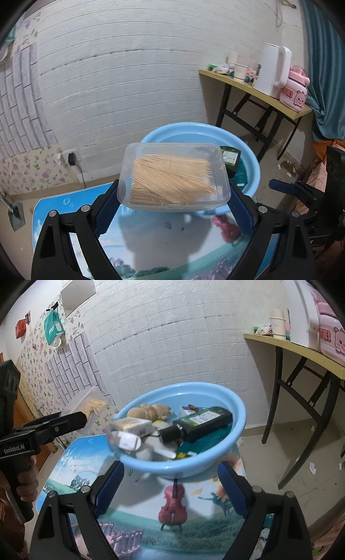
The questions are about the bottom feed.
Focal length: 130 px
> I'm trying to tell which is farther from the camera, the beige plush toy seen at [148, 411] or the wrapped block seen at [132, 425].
beige plush toy
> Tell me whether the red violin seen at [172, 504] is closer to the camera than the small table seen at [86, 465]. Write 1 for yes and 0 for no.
1
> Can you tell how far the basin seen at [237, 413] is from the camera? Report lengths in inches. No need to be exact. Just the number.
8
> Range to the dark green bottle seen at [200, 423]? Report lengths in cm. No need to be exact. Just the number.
19
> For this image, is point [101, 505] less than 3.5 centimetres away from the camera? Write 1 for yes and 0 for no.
0
